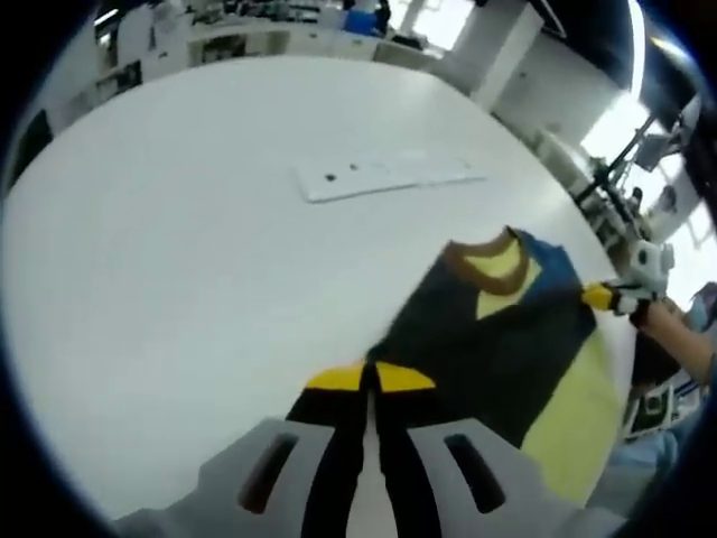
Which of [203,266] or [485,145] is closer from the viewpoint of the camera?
[203,266]

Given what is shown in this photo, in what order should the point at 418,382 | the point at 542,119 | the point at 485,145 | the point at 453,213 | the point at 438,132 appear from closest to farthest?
the point at 418,382, the point at 453,213, the point at 438,132, the point at 485,145, the point at 542,119

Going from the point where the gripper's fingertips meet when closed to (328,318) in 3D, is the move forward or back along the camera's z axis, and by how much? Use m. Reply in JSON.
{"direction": "forward", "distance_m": 0.030}

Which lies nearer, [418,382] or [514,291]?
[418,382]

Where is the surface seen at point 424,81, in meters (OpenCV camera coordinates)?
(0.191, -0.616, 0.619)

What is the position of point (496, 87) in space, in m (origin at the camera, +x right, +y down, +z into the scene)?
(2.191, -2.970, 2.776)

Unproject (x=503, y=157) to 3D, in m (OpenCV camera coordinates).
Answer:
(0.297, -0.231, 0.424)

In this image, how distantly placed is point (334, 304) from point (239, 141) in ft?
0.714

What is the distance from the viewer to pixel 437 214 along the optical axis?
0.241 meters

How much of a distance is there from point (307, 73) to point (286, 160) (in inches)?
14.29

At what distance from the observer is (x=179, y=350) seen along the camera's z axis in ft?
0.364

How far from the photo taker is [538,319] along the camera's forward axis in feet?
0.658

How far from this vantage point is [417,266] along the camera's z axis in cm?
19.8

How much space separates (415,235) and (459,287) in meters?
0.062

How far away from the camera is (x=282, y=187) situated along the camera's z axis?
201 mm

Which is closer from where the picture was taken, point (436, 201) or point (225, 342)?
point (225, 342)

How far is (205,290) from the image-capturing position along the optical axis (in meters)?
0.136

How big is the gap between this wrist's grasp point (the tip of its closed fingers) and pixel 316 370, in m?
0.035

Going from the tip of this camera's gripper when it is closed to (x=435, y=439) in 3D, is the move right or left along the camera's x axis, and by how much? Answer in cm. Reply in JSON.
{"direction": "right", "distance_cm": 2.2}

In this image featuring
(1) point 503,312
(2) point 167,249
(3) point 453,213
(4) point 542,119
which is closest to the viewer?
(2) point 167,249

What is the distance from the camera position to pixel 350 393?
80mm

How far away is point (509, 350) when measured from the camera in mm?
173

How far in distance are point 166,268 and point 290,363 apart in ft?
0.393

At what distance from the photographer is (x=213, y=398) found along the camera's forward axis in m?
0.105

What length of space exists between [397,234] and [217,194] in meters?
0.168

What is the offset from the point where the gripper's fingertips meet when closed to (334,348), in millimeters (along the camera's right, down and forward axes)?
(-19, 4, 21)

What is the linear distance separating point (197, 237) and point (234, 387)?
0.117 meters
